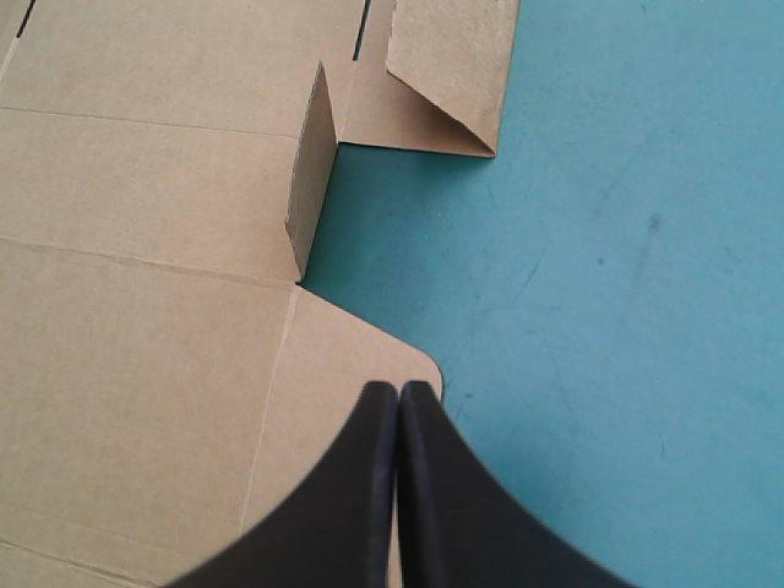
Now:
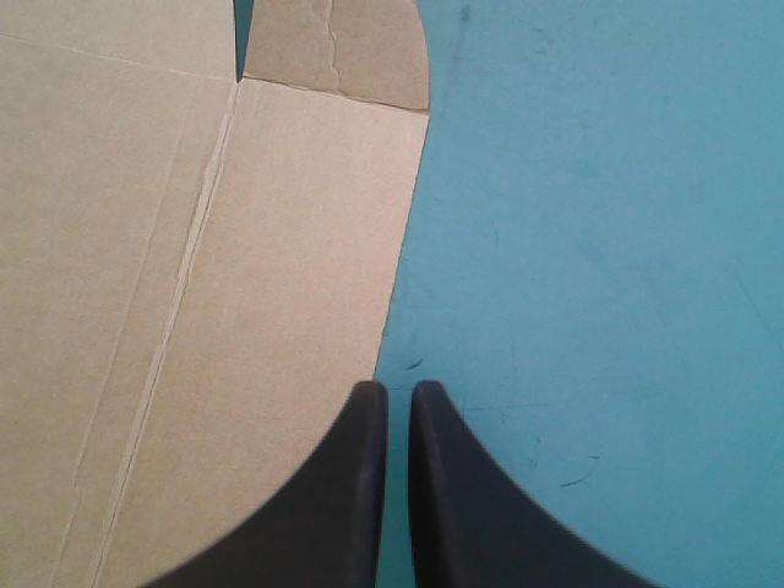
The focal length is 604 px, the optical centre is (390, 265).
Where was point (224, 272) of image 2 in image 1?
hidden
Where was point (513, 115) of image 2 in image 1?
[700, 329]
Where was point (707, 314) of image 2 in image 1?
out of view
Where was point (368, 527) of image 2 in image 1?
on the gripper
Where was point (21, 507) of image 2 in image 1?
out of view
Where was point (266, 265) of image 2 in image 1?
hidden
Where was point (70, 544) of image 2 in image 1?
out of view
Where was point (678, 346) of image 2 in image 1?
out of view
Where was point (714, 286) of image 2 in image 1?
out of view
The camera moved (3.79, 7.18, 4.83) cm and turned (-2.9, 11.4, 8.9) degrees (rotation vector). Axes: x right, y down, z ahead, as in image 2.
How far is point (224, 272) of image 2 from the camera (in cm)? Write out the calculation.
Same point in image 1: hidden, so can't triangulate
Estimated depth ≈ 29.2 cm
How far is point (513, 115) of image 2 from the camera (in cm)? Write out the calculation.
Same point in image 1: (700, 329)
Lens distortion: small
Without the rotation = (700, 329) rotated by (2.9, -11.4, -8.9) degrees = (564, 259)
Parallax in y = 259 - 115 = 144 px
Pixels from centre = 259 - 265 = -6 px
Depth = (focal length · move down - pixels from centre · move ahead) / parallax = (604 · 7.18 - (-6) · 4.83) / 144 = (4336.72 - (-28.98)) / 144 = 4365.7 / 144 = 30.3 cm
